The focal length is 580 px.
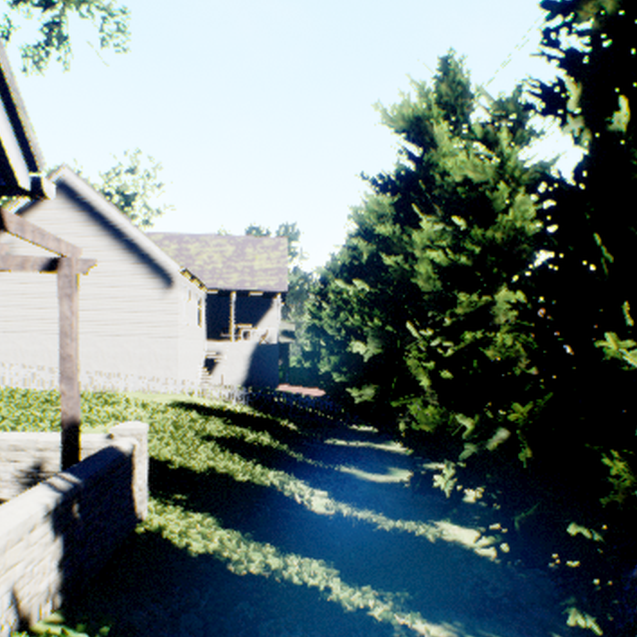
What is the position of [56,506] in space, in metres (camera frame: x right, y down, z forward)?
(-2.33, 1.68, 4.93)

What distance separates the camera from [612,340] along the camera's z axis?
237 inches

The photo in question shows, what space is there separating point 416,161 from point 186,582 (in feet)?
49.2

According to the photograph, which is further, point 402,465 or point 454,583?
point 402,465

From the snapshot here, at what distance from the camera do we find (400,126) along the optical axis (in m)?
18.3

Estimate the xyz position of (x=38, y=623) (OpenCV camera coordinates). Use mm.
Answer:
(-2316, 2515, 4416)

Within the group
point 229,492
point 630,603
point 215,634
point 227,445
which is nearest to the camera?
point 215,634

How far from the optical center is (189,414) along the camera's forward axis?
21202 mm

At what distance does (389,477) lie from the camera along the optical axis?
53.4 feet

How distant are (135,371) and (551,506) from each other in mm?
24826

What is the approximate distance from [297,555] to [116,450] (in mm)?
3112

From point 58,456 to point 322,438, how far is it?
15549 mm

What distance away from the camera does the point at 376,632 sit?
588 cm

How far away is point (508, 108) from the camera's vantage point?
12.6 m

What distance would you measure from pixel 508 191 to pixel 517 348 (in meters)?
3.14

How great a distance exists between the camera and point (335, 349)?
1130 inches

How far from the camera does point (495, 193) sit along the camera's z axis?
40.2 ft

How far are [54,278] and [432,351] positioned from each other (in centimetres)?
2193

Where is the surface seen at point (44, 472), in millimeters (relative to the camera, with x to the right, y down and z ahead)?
(-3855, 2179, 7872)

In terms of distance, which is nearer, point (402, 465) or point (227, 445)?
point (227, 445)

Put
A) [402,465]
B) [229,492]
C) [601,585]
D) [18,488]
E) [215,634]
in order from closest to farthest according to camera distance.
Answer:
[215,634]
[601,585]
[18,488]
[229,492]
[402,465]

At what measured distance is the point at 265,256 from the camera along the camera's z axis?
42.5 m

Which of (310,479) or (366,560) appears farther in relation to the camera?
(310,479)
